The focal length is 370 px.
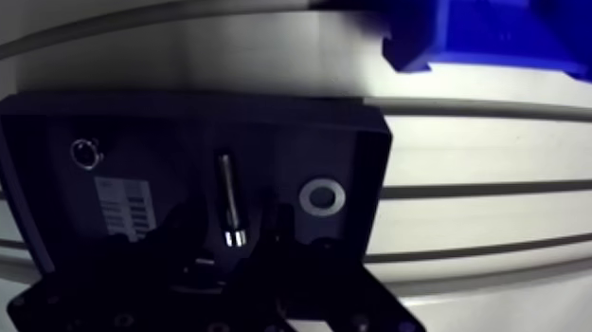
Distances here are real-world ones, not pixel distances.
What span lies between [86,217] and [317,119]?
0.161 meters

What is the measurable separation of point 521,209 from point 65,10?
0.285 meters

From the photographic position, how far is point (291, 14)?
0.148 m

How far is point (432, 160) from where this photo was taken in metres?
0.182

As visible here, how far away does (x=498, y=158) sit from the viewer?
0.590 ft

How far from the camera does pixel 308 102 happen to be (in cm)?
15.7

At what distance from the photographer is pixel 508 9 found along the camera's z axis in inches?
5.31

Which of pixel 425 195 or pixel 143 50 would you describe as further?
pixel 425 195

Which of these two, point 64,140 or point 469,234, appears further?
point 469,234

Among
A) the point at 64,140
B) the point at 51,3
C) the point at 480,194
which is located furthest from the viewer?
the point at 480,194

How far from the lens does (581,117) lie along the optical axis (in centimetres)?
16.8

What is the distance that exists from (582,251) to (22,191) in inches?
15.57

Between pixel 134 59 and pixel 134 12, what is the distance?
0.91 inches

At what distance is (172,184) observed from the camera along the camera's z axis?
0.185 meters

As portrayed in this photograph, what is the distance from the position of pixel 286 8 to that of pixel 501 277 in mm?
228

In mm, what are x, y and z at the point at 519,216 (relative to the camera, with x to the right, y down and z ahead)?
(144, 32, 200)

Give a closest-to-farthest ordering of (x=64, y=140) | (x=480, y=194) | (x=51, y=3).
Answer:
(x=51, y=3) → (x=64, y=140) → (x=480, y=194)

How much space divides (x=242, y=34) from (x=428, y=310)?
21.4cm

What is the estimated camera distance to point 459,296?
224 mm

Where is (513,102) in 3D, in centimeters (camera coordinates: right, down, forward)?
(11.8, -3.5, 17.0)

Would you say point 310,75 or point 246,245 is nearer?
point 310,75

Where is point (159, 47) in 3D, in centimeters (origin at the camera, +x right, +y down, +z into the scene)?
(-6.4, -5.5, 15.6)

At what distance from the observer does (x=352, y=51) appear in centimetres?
15.6
